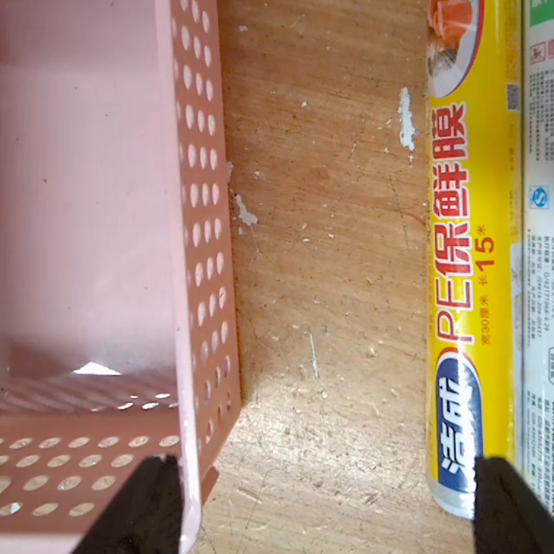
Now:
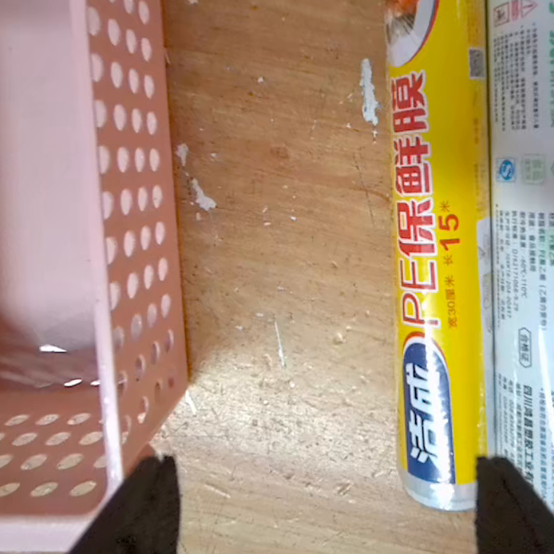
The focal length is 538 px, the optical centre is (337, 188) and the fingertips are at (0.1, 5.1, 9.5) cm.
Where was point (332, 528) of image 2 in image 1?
[359, 537]
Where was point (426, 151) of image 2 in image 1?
[464, 177]
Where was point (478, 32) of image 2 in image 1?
[515, 68]
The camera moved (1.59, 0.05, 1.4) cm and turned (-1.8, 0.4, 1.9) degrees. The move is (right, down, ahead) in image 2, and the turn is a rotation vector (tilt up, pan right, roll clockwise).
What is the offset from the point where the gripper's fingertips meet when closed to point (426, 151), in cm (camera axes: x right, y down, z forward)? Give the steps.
Same point in image 1: (464, 177)
Lens distortion: small
Without the rotation = (464, 177) rotated by (1.8, -0.4, -1.9) degrees = (459, 156)
Parallax in x = 459 − 426 = 33 px
Pixels from centre = 459 − 337 = 122 px
Depth = (focal length × move right − pixels from centre × move ahead) ÷ parallax = (538 × 1.59 − 122 × 1.4) ÷ 33 = (855.42 − 170.8) ÷ 33 = 684.62 ÷ 33 = 20.7 cm
Right of the camera = (x − centre x) × depth ÷ focal length = (426 − 337) × 20.7 ÷ 538 = 3.4 cm
Down from the camera = (y − centre y) × depth ÷ focal length = (151 − 188) × 20.7 ÷ 538 = -1.4 cm
Offset = (right, down, depth) − fingertips = (3.4, -1.4, 20.7) − (0.1, 5.1, 9.5) = (3.3, -6.5, 11.2) cm
Would the fingertips close on that exact spot? no
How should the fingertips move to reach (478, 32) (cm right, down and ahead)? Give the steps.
Same point in image 1: (515, 68)
Lens distortion: small
Without the rotation = (515, 68) rotated by (1.8, -0.4, -1.9) degrees = (508, 45)
Parallax in x = 508 − 478 = 30 px
Pixels from centre = 508 − 337 = 171 px
Depth = (focal length × move right − pixels from centre × move ahead) ÷ parallax = (538 × 1.59 − 171 × 1.4) ÷ 30 = (855.42 − 239.4) ÷ 30 = 616.02 ÷ 30 = 20.5 cm
Right of the camera ≈ 5.4 cm
Down from the camera ≈ -5.6 cm
Offset = (right, down, depth) − fingertips = (5.4, -5.6, 20.5) − (0.1, 5.1, 9.5) = (5.3, -10.7, 11.0) cm
Would the fingertips close on that exact spot? no
